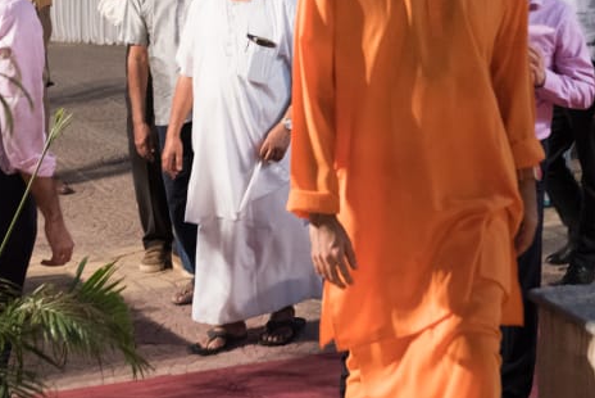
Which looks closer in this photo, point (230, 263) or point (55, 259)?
point (55, 259)

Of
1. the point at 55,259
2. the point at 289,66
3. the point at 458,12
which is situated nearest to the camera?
the point at 458,12

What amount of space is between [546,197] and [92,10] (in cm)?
610

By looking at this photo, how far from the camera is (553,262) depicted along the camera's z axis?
784 centimetres

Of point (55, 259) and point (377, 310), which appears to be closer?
point (377, 310)

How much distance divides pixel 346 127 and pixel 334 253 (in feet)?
1.10

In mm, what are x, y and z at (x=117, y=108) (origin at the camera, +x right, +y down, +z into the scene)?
(-1205, -606, 11504)

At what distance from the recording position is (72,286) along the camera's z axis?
15.9ft

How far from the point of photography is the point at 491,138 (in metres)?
4.38

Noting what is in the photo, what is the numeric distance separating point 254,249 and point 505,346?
4.22 ft

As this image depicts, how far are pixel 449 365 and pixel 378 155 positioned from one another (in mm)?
565

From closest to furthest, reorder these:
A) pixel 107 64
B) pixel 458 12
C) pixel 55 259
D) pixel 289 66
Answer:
pixel 458 12
pixel 55 259
pixel 289 66
pixel 107 64

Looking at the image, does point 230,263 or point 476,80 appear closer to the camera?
point 476,80

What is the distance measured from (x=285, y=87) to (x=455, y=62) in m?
2.28

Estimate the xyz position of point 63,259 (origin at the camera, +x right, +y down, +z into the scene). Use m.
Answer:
(-0.72, 0.19, 5.33)

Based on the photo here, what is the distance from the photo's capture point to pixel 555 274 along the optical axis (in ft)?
25.4

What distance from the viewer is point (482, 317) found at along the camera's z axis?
4.39m

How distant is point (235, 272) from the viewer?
6.63 m

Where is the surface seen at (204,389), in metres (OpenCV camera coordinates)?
(-0.34, 0.69, 6.29)

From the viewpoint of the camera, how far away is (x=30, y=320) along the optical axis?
15.1ft

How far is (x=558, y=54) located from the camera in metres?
6.25

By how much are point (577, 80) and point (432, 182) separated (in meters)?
2.06

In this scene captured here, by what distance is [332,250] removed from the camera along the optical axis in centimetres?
434
